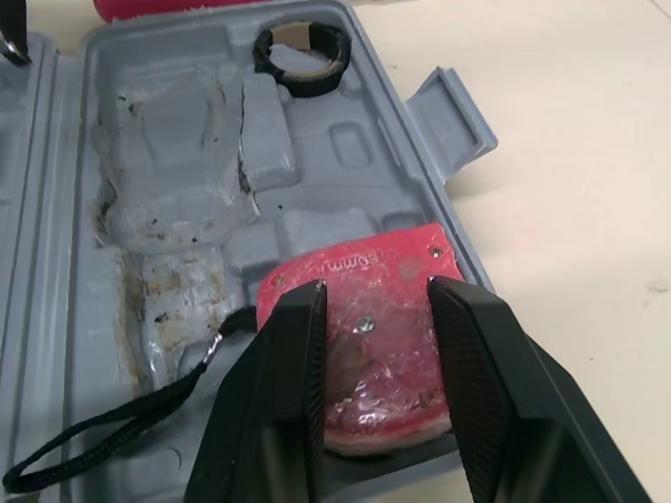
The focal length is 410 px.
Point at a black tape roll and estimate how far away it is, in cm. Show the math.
Location: (301, 36)
Edge pixels: (254, 59), (349, 59)
Span in pixels = 349 - 254 = 95 px
True span ≈ 4.2 cm
Distance from the camera = focal length * true span / span in pixels = 410 * 4.2 / 95 = 18.1 cm
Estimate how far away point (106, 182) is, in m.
0.147
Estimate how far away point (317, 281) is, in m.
0.098
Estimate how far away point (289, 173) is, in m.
0.155
